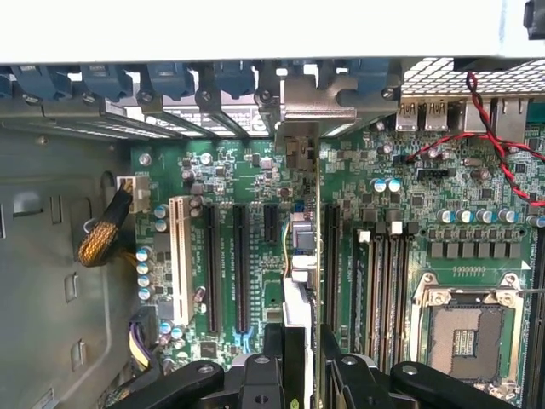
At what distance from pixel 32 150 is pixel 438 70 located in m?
0.178

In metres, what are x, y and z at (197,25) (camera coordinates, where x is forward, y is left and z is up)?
(0.071, 0.016, 0.039)

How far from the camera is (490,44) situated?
0.230ft

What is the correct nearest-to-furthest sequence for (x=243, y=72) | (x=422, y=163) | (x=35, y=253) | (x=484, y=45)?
1. (x=484, y=45)
2. (x=243, y=72)
3. (x=35, y=253)
4. (x=422, y=163)

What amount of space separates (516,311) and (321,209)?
0.154 meters

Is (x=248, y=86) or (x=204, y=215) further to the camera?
(x=204, y=215)

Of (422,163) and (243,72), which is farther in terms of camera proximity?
(422,163)

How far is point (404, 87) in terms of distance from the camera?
16.9 cm

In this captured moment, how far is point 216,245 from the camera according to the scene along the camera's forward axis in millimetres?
229

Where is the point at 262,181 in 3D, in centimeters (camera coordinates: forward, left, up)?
(22.6, 0.6, 1.8)

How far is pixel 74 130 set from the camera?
0.152m

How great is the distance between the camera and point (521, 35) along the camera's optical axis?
0.231 feet

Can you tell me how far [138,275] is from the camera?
232 millimetres

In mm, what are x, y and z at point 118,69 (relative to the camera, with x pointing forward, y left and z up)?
(102, 47, 43)

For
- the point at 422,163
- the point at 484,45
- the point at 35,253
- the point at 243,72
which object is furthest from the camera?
the point at 422,163

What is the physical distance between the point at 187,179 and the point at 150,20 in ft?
0.507

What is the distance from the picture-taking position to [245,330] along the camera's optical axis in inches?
9.26

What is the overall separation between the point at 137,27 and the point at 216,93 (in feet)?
0.142

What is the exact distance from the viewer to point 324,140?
0.222 metres

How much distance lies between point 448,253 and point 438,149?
69mm

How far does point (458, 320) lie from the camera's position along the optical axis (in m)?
0.231

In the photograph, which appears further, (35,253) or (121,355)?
(121,355)

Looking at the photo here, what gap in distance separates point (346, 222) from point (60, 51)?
0.188 meters
